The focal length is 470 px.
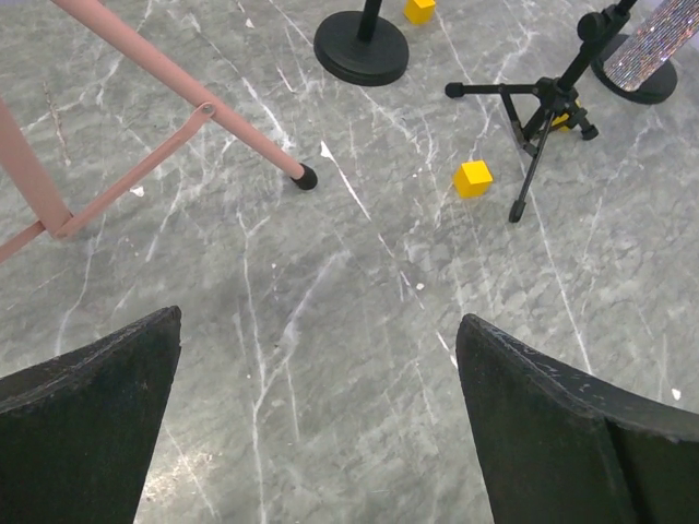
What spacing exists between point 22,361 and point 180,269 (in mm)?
128

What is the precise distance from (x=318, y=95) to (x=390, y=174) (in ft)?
0.39

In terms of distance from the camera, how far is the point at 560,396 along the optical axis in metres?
0.08

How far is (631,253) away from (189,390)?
0.44 metres

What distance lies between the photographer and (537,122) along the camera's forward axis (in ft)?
1.58

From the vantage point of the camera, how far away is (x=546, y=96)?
453mm

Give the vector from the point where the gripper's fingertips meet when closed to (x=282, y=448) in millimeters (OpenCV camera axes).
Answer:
(-38, 115, 185)

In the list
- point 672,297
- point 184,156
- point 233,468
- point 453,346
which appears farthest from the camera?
point 672,297

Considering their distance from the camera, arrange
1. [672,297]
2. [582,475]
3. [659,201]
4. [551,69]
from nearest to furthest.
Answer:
[582,475], [672,297], [659,201], [551,69]

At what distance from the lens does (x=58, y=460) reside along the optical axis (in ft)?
0.27

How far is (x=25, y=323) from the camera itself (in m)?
0.34

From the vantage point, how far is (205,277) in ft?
1.25

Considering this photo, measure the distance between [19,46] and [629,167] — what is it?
66.0 cm

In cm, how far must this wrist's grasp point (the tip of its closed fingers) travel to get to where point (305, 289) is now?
24.7

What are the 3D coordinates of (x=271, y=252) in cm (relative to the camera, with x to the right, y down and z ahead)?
(-6.7, -0.8, 40.4)

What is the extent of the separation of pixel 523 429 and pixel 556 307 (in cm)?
37.1

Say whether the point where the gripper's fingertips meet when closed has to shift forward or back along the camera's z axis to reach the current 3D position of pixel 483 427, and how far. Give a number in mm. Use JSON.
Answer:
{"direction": "back", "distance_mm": 27}

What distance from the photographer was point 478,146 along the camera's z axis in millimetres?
510

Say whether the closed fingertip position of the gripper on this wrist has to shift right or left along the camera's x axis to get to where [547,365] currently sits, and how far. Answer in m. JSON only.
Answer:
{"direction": "right", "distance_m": 0.052}

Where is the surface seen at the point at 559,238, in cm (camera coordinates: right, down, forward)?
(20.9, -2.3, 47.3)

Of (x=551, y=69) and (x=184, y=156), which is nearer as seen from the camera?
(x=184, y=156)

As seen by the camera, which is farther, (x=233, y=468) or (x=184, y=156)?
(x=184, y=156)

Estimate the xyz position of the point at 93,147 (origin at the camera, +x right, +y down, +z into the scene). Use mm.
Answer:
(-231, -103, 417)

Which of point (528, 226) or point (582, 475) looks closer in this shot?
point (582, 475)

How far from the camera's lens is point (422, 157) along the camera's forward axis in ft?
1.60

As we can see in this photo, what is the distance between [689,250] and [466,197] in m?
0.25

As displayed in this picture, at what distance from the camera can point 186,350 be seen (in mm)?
352
